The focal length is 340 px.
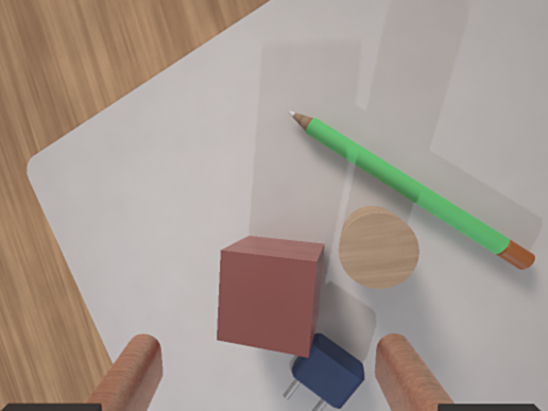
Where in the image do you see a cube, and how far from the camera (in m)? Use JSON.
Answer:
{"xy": [270, 293], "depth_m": 0.159}

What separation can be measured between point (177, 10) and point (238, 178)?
0.11m

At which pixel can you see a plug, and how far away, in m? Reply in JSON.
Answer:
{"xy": [327, 374], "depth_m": 0.186}

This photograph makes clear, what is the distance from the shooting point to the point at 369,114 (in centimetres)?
19.0

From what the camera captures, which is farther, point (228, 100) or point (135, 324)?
point (135, 324)

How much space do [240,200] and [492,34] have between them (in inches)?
6.11

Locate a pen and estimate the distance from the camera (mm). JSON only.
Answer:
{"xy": [416, 192], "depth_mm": 177}

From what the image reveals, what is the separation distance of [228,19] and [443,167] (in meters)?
0.15

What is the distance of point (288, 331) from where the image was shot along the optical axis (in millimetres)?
159

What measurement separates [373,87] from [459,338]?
0.477ft

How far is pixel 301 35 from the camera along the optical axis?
0.639 ft

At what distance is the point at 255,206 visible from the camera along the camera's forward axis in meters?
0.21

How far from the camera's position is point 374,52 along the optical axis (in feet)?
0.61

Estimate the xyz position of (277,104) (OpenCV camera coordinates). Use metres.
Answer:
(0.002, -0.058, 0.200)

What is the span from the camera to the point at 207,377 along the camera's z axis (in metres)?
0.22

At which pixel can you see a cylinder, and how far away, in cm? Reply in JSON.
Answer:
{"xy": [377, 247], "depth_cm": 14.7}

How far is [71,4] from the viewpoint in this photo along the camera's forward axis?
22.6 cm

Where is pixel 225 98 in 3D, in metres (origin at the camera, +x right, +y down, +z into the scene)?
(-0.030, -0.064, 0.207)

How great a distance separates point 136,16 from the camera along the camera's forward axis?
0.22 meters

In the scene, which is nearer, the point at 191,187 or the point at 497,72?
the point at 497,72
